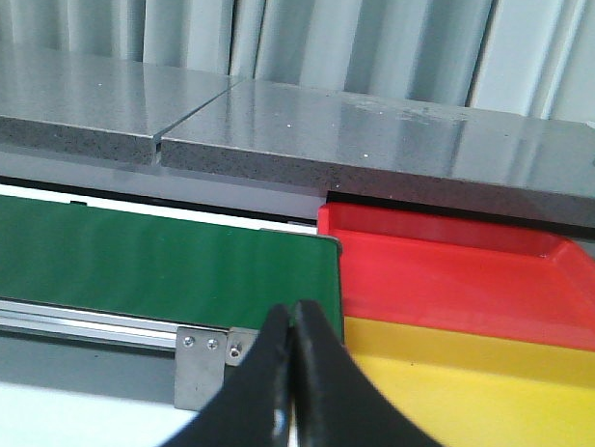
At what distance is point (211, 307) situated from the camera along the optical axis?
0.33m

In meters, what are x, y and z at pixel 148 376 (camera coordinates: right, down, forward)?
(-0.111, 0.113, 0.358)

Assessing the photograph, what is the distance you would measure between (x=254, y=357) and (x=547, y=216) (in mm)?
598

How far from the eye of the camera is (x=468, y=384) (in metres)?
0.39

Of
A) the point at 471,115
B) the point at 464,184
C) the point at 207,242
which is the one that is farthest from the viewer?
the point at 471,115

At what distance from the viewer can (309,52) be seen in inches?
47.31

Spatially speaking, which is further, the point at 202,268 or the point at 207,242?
the point at 207,242

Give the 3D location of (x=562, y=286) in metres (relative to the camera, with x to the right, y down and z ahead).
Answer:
(0.306, 0.072, 0.560)

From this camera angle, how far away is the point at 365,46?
1.18 meters

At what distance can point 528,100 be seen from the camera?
1149 mm

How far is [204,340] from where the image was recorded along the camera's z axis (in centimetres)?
31.1

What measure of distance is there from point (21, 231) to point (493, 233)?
52.6 centimetres

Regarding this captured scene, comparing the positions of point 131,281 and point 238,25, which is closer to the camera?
point 131,281

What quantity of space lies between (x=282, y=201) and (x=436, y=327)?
0.951 ft

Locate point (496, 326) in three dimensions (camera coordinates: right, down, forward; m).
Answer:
(0.191, 0.099, 0.467)

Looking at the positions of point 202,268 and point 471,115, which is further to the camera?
point 471,115

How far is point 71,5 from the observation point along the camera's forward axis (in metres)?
1.16

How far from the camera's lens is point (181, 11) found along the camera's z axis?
116.8cm

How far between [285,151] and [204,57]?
2.211 feet

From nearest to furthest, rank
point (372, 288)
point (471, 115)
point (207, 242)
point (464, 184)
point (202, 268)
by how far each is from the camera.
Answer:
point (202, 268), point (207, 242), point (372, 288), point (464, 184), point (471, 115)

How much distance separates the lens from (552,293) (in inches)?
21.29

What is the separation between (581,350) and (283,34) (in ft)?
3.24

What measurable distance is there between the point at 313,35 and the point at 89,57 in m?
0.55
